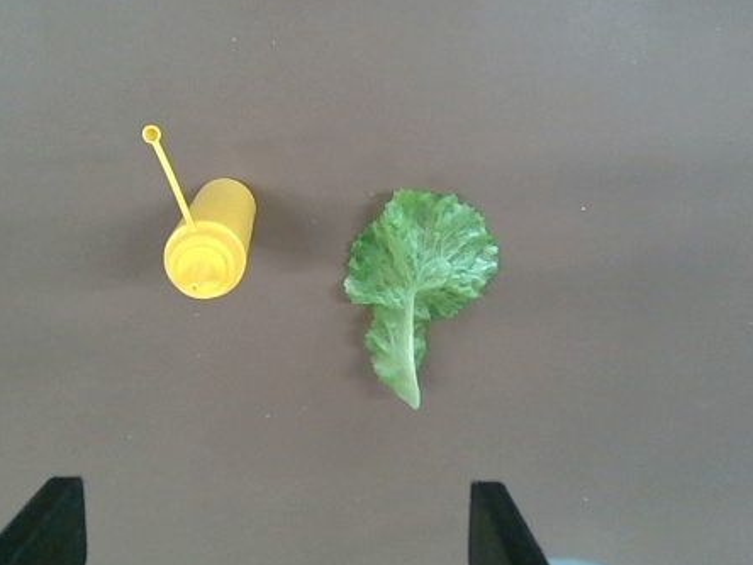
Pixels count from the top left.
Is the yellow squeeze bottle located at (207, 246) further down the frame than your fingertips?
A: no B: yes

A

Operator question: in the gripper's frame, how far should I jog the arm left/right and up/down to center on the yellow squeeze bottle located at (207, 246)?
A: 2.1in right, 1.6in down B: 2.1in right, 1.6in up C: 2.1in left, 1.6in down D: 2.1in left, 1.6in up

D

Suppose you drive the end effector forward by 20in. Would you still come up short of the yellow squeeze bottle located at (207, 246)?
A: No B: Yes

A

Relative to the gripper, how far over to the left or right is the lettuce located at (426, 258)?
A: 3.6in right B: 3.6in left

A

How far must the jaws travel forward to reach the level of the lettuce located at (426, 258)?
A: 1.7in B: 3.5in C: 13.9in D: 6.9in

C

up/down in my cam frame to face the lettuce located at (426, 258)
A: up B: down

A

